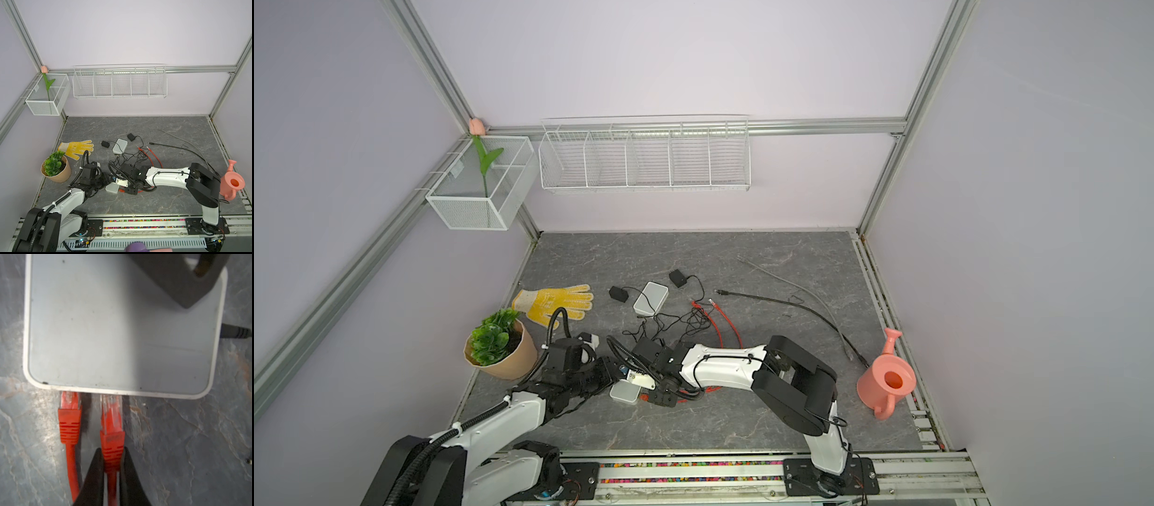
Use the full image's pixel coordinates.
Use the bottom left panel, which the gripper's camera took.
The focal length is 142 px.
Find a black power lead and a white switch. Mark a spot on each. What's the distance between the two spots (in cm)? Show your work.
Black power lead: at (234, 332), depth: about 9.0 cm
White switch: at (119, 330), depth: about 7.6 cm
Gap in the image plane: about 7.3 cm
Depth gap = 9.0 - 7.6 = 1.4 cm
Total distance = sqrt(gap in the image plane^2 + depth gap^2) = sqrt(7.3^2 + 1.4^2) = 7.4 cm
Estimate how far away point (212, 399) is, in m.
0.11
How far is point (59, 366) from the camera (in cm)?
7.5
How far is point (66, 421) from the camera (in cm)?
8.9
